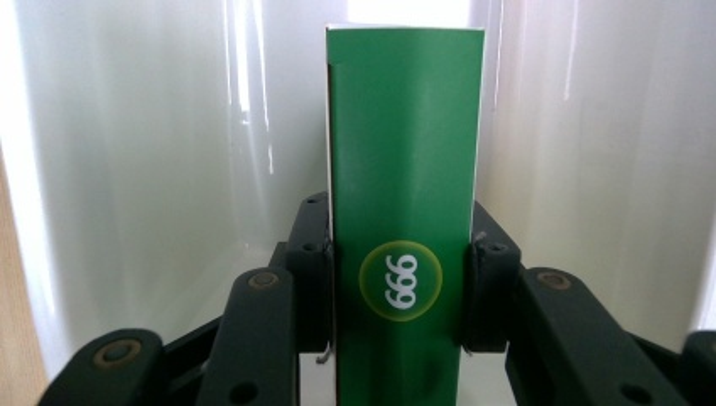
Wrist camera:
From the camera, how far is the spot at <169, 373>? Measure in millimetres. Just the number. Answer: 64
How far back from the lens is the green box @ <404, 220>? Measure in millimetres. Just the number. Answer: 75
Now determine: the spot at <292, 48> or the spot at <368, 269>, which is farther from the camera? Answer: spot at <292, 48>
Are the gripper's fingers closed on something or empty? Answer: They are closed on a green box.
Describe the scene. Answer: A black two-fingered gripper holds a tall green box with a round emblem near its middle. Behind it is a glossy, whitish container or bin with light reflecting off its walls. A strip of light brown surface shows at the left edge.
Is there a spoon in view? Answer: No, there is no spoon in view.
